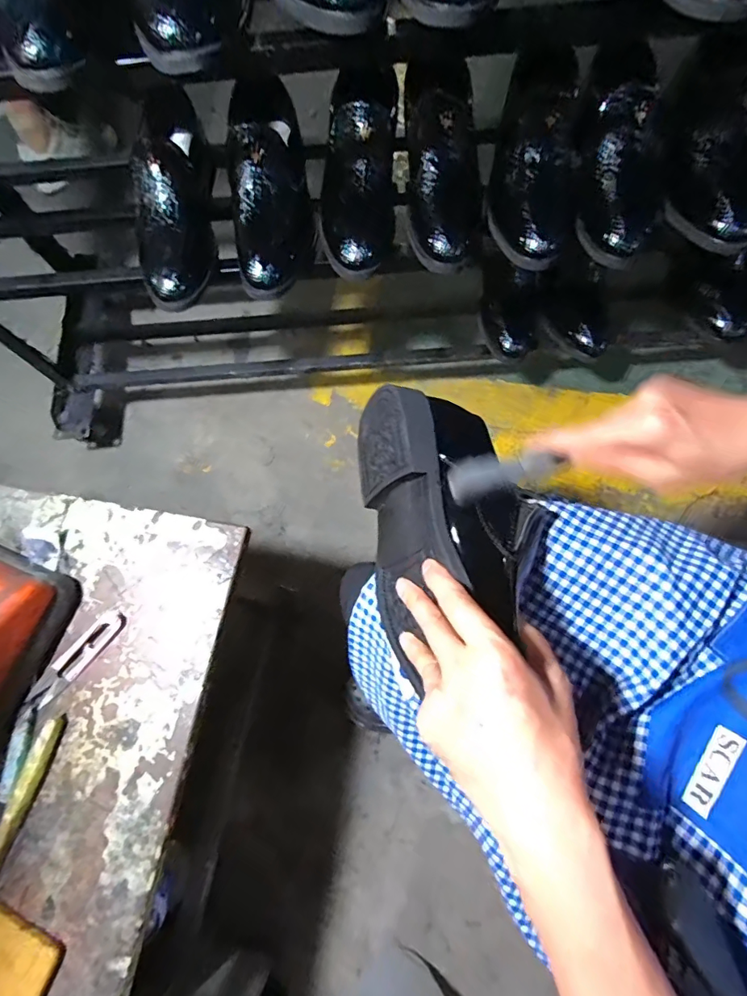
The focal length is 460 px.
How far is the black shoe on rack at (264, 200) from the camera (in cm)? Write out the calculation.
Edge pixels: (256, 78), (280, 296)
True span across the line of sight ≈ 26.3 cm
Span in the image = √((280 - 256)² + (296 - 78)²) = 219 px
Depth = focal length × true span / span in the image = 460 × 26.3 / 219 = 55.2 cm
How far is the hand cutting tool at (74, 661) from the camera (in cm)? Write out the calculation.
Edge pixels: (24, 711), (123, 614)
True span across the line of sight ≈ 12.7 cm
Span in the image = √((123 - 24)² + (711 - 614)²) = 139 px
Depth = focal length × true span / span in the image = 460 × 12.7 / 139 = 42.0 cm
